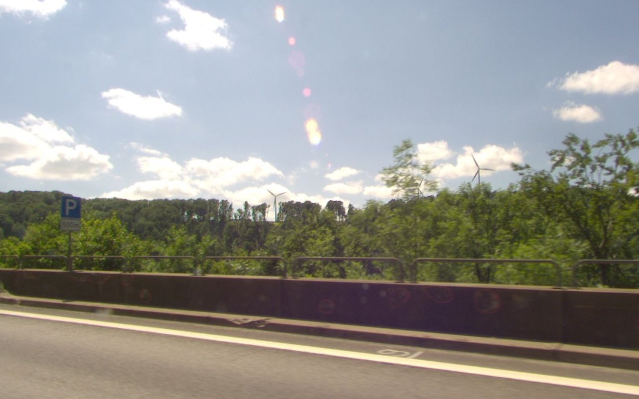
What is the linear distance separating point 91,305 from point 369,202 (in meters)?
7.22

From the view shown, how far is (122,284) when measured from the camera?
12040 millimetres

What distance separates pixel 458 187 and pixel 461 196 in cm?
60

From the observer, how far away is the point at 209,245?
81.7ft

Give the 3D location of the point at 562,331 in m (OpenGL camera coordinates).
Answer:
(3.35, -1.74, -6.44)

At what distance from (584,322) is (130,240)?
21.4 m

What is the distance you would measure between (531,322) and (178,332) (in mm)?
5854

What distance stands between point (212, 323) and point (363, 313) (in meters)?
3.04

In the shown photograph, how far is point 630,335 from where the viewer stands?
6001 mm

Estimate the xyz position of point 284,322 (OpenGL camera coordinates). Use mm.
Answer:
(-609, -2116, -8642)

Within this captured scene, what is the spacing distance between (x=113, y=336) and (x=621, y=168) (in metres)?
14.7

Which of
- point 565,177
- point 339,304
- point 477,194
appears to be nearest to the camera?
point 339,304

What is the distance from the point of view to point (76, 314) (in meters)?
11.1

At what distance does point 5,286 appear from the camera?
48.7 ft

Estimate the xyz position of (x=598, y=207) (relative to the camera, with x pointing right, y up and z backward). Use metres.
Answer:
(8.71, -0.24, -14.78)

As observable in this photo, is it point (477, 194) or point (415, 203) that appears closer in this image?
point (415, 203)

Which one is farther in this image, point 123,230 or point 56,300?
point 123,230

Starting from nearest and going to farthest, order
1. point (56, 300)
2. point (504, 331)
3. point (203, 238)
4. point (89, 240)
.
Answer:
point (504, 331)
point (56, 300)
point (89, 240)
point (203, 238)

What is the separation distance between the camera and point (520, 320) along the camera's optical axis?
6785mm

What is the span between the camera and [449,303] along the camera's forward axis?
24.3 feet

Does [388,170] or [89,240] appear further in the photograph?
[89,240]

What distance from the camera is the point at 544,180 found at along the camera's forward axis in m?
15.4

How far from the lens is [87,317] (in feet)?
35.2
